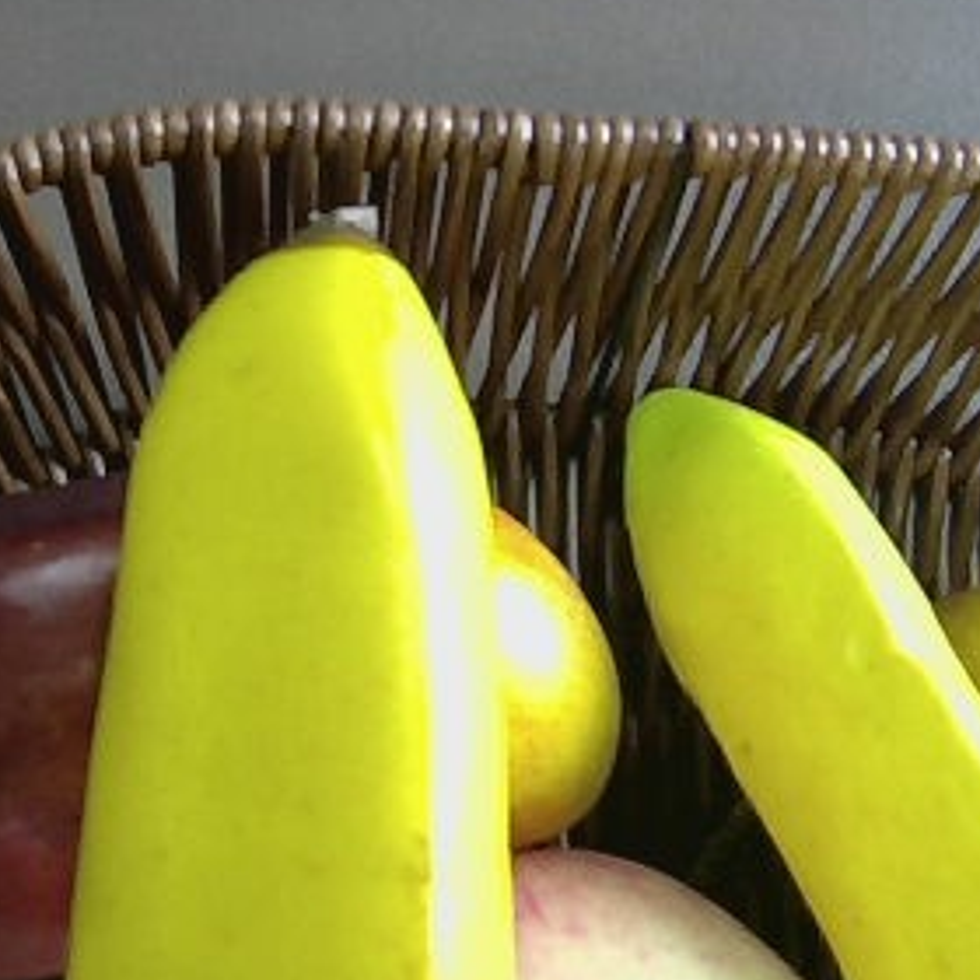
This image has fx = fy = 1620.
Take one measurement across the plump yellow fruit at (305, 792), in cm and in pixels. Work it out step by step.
True size ≈ 4.0 cm
Opposite edges: (89, 792), (505, 792)
Size in the image = 505 − 89 = 416 px
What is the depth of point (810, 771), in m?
0.192
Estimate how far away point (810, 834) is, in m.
0.192
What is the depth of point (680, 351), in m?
0.233
